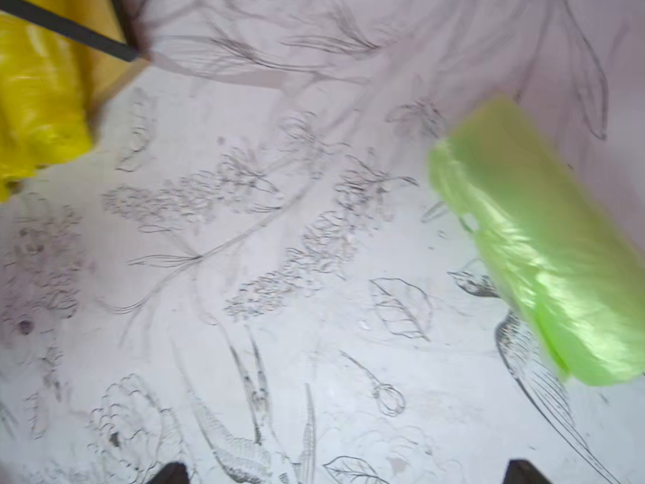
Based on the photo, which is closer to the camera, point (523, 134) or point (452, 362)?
point (523, 134)

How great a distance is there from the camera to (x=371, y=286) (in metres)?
0.254

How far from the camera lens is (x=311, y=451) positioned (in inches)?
11.08

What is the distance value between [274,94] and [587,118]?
7.54 inches

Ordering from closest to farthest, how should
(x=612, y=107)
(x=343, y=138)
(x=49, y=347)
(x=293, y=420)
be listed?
(x=612, y=107) < (x=343, y=138) < (x=293, y=420) < (x=49, y=347)

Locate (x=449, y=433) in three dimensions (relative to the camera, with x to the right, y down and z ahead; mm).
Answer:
(81, 113, 237)

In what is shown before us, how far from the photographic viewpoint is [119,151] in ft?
1.132

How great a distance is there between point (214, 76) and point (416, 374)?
0.244 meters

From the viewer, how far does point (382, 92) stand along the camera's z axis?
0.245 metres

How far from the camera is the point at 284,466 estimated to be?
292mm

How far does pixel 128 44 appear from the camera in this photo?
0.312m

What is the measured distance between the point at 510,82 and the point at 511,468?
0.626 feet

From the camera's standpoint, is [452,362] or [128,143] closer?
[452,362]

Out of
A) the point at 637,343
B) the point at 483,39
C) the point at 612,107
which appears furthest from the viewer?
the point at 483,39

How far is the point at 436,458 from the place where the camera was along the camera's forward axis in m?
0.241

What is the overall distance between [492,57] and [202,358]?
0.940ft

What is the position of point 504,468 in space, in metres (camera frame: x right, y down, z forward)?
(0.111, 0.128, 0.223)

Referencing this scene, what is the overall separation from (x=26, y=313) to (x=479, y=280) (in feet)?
1.467

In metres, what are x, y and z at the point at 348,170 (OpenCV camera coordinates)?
(0.018, -0.043, 0.257)

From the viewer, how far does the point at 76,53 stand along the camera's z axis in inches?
13.27

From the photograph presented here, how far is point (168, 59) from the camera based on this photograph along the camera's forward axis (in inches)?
12.42

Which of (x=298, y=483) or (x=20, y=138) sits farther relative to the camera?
(x=20, y=138)

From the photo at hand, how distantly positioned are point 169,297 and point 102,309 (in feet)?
0.277
